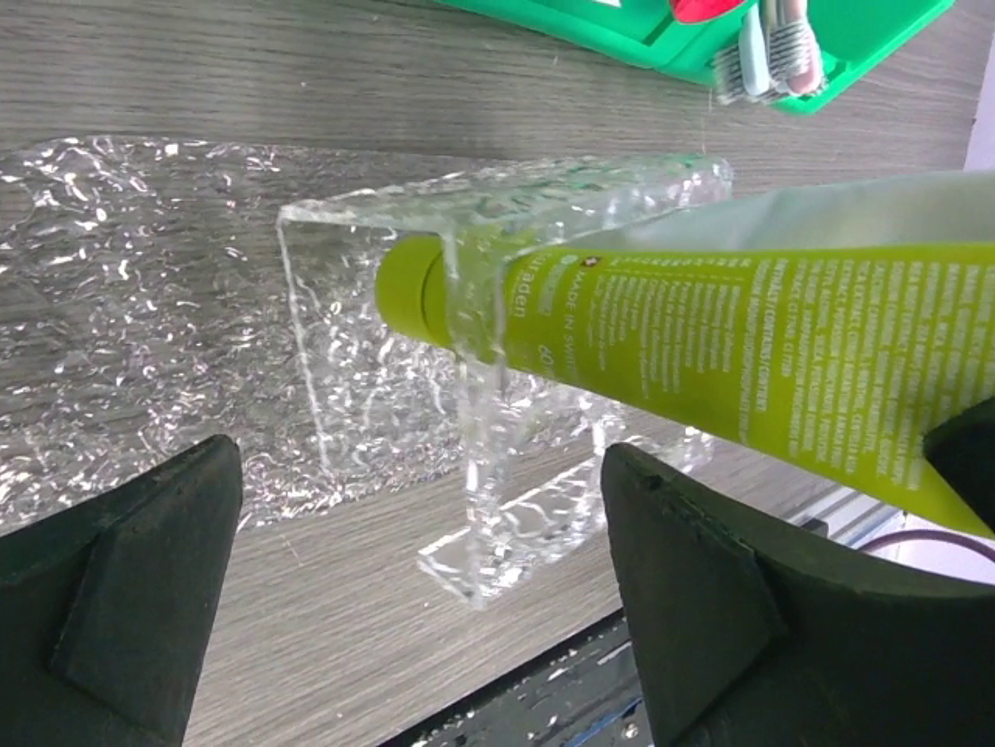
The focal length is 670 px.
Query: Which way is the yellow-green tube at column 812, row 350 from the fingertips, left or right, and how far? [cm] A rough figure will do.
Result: 6 cm right.
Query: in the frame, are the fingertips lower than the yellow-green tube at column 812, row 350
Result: Yes.
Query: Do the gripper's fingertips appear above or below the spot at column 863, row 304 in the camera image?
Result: Below.
